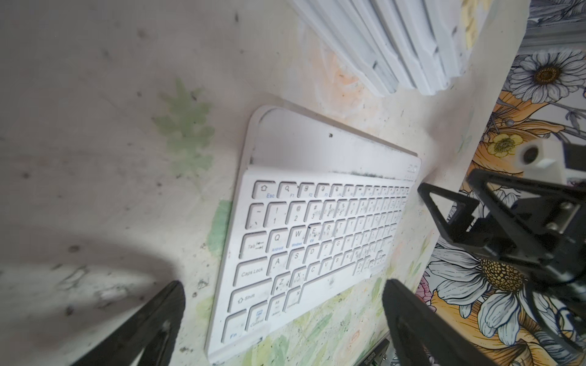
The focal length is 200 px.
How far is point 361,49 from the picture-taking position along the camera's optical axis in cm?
11.8

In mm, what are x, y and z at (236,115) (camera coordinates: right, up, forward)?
(-23, 26, 93)

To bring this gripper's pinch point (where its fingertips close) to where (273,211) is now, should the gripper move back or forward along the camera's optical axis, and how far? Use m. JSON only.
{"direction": "forward", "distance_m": 0.027}

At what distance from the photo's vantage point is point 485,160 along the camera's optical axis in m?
0.55

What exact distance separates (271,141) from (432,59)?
3.60 inches

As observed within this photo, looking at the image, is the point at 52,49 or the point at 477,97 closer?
the point at 52,49

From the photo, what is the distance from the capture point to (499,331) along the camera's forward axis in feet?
1.66

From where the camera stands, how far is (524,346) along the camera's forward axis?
478 millimetres

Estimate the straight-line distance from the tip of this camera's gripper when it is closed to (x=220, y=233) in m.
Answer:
0.04

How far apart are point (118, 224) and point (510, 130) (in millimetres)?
789

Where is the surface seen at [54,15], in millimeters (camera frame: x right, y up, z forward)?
(-61, 40, 54)

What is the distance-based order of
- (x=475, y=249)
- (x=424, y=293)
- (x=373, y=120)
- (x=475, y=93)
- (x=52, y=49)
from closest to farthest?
(x=52, y=49)
(x=373, y=120)
(x=475, y=249)
(x=475, y=93)
(x=424, y=293)

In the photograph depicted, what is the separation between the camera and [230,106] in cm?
9.0

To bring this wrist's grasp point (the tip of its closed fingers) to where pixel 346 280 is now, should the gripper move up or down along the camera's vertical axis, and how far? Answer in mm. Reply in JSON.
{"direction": "down", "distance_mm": 54}

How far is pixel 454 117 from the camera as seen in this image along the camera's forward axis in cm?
30.6

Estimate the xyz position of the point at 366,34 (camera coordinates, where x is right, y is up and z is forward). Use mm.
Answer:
(44, 73, 113)

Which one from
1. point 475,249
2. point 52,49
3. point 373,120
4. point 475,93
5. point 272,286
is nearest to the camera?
point 52,49

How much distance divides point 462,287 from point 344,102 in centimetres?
69.7

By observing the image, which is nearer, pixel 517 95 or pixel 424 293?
pixel 517 95

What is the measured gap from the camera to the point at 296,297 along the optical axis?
165 millimetres

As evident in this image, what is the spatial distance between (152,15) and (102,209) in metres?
0.06

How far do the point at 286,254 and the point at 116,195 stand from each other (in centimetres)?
10.0

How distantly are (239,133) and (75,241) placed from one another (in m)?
0.07

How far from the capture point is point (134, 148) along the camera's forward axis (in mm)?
73

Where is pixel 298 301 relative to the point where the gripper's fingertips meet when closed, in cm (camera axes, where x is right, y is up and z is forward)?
(1.0, -4.6, 7.4)

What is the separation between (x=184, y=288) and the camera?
102mm

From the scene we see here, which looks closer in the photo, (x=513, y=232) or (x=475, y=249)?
(x=513, y=232)
